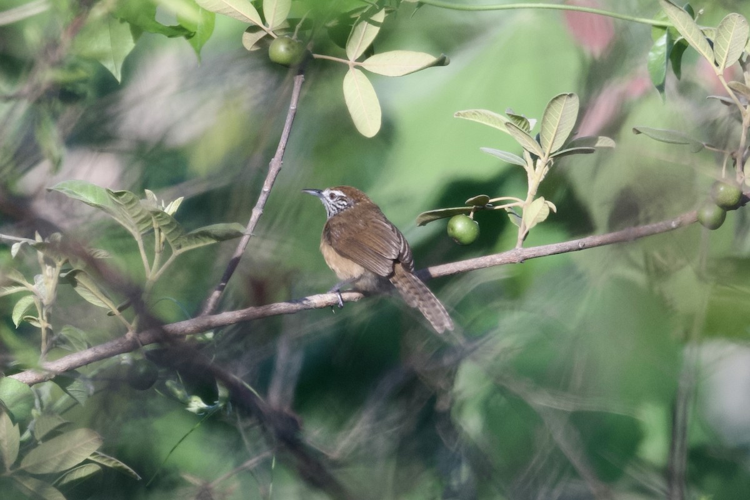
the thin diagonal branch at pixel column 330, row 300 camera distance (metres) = 0.618
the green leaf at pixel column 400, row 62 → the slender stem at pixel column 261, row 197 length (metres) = 0.119
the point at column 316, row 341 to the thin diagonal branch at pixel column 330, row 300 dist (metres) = 0.046
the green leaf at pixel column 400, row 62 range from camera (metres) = 0.611
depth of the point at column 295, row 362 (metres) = 0.641
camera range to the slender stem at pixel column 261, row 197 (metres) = 0.591
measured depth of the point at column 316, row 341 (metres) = 0.652
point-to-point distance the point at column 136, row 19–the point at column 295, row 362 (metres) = 0.231
